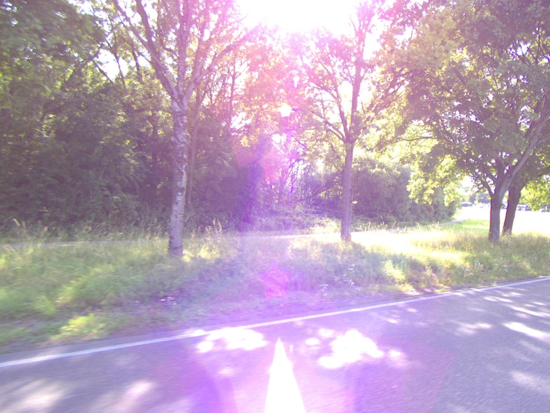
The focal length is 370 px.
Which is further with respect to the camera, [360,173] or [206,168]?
[360,173]

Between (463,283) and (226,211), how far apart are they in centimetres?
1760

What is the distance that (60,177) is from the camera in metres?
18.0

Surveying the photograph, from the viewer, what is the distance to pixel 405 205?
46.4 metres

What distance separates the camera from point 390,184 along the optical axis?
37.8 metres

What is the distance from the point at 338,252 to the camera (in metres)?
11.2

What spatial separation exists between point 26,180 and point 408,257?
15619 millimetres

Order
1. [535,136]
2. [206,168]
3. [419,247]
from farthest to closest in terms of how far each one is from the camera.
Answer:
[206,168]
[535,136]
[419,247]

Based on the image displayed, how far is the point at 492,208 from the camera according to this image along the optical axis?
1692 cm

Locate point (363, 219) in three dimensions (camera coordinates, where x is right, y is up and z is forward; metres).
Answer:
(8.67, -1.17, 35.75)

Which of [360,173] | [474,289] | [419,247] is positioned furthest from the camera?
[360,173]

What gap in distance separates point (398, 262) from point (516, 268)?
3.66 metres

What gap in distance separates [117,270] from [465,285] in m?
7.26

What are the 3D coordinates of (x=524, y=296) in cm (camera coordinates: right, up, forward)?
(480, -166, 689)

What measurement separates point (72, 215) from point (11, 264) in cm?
1335

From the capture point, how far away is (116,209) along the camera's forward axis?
18.7 metres

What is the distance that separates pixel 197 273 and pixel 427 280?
5.35 m

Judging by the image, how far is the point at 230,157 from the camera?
2537cm

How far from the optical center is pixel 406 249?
39.7ft

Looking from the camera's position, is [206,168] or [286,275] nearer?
[286,275]

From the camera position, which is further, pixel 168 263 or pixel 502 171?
pixel 502 171

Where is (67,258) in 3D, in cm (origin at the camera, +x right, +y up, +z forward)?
(-488, -118, 889)

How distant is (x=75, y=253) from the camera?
10202 mm
